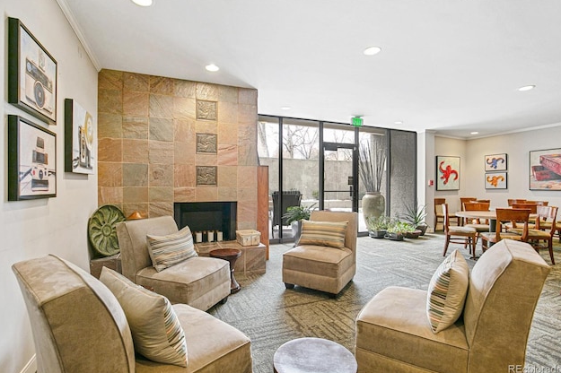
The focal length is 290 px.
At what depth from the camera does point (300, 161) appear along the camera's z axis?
6.18 m

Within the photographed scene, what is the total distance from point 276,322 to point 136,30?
9.61 feet

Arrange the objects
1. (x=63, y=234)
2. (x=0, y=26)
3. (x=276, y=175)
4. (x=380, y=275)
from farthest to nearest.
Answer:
(x=276, y=175) → (x=380, y=275) → (x=63, y=234) → (x=0, y=26)

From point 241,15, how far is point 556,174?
7.46m

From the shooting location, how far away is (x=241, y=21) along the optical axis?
251 centimetres

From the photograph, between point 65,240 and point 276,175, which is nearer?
point 65,240

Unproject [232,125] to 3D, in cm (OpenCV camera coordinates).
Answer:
(-69, -88, 423)

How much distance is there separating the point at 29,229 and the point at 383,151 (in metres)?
6.98

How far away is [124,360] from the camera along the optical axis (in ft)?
3.63

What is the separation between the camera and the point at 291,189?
6091mm

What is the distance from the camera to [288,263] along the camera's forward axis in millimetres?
3255

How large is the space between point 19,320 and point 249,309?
5.58 feet

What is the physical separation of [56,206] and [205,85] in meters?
2.52

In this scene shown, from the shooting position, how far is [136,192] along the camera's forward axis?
3755 millimetres

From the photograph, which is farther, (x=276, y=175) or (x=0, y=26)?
(x=276, y=175)

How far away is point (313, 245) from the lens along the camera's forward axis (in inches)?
135

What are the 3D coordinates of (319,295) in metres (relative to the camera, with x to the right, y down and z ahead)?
(0.42, 1.17, 3.15)

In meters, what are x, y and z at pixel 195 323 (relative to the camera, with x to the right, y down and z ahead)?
(-0.48, 0.77, 1.63)

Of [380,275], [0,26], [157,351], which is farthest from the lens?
[380,275]

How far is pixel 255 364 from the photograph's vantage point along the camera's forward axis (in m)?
1.96

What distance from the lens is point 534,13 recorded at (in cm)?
236

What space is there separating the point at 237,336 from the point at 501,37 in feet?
11.0

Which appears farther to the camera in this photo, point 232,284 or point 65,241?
point 232,284
